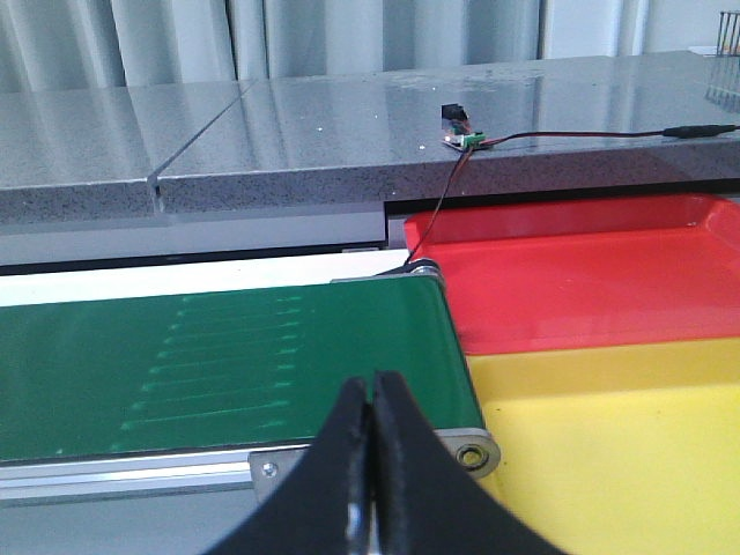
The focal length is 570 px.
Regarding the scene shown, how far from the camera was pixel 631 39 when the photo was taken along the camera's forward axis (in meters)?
1.092

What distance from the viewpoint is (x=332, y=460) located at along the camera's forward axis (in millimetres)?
81

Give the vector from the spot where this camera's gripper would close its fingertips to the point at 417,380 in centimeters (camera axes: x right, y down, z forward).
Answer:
(2.4, 2.9, 17.9)

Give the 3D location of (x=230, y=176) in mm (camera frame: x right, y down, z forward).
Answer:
(-131, -85, 551)

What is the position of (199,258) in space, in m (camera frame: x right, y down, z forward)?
(-0.178, -0.006, 0.610)

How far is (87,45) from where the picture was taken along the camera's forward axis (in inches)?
43.50

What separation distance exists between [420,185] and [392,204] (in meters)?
0.039

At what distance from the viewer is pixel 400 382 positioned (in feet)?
0.356

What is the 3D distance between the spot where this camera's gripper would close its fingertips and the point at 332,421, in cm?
2.6

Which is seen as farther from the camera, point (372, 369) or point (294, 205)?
point (294, 205)

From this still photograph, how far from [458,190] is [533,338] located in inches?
7.19

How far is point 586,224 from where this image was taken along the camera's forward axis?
1.936 ft

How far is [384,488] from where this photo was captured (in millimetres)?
86

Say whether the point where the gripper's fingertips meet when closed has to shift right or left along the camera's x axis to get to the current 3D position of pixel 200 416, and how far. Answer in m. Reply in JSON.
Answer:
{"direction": "left", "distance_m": 0.085}

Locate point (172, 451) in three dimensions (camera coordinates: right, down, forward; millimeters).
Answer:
(-89, 86, 264)

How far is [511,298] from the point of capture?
1.621 feet

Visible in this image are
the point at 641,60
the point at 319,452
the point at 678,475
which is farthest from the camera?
the point at 641,60

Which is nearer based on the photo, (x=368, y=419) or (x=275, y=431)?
(x=368, y=419)

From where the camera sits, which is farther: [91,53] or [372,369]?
[91,53]

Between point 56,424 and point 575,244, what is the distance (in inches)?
18.84

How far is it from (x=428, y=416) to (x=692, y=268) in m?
0.373

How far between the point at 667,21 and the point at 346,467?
1259 millimetres

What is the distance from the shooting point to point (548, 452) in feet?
1.102

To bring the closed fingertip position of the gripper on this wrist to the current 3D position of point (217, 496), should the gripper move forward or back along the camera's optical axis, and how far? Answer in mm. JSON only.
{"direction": "forward", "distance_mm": 160}

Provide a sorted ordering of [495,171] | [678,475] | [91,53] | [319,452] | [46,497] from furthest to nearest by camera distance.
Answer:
[91,53]
[495,171]
[678,475]
[46,497]
[319,452]

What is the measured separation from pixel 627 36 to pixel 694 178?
2.165 feet

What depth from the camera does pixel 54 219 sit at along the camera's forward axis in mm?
568
